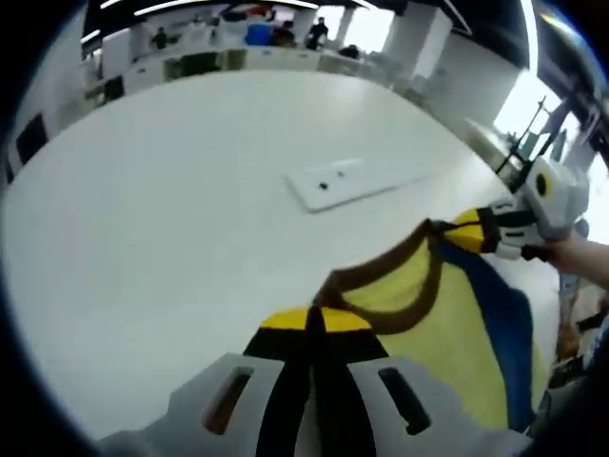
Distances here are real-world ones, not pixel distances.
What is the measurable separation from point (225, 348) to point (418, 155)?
39.9cm

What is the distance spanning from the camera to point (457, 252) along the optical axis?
18.6 cm

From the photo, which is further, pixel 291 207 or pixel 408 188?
pixel 408 188

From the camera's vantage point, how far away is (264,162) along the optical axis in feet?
0.706

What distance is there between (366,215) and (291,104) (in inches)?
10.97

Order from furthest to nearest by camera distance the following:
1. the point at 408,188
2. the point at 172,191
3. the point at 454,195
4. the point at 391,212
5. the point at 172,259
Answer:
the point at 454,195 → the point at 408,188 → the point at 391,212 → the point at 172,191 → the point at 172,259

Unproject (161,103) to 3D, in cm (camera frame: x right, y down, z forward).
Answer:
(-32.2, -25.4, 28.1)

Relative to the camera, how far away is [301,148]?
0.247 meters

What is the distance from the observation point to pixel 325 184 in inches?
8.40

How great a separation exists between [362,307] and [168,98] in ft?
1.696

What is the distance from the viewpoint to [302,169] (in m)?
0.220

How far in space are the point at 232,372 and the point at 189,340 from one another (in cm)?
7.5

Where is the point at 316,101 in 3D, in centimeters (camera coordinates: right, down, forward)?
(0.7, -26.0, 37.8)

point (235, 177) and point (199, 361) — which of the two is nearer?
point (199, 361)

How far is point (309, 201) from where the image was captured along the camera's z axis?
0.634 ft

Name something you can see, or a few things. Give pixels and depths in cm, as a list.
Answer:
- brown collar (381, 276): 15.6 cm
- yellow garment (447, 328): 13.4 cm
- white table (162, 190): 16.1 cm

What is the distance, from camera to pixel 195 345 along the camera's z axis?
0.097m

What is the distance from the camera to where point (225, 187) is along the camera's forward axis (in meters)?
0.182
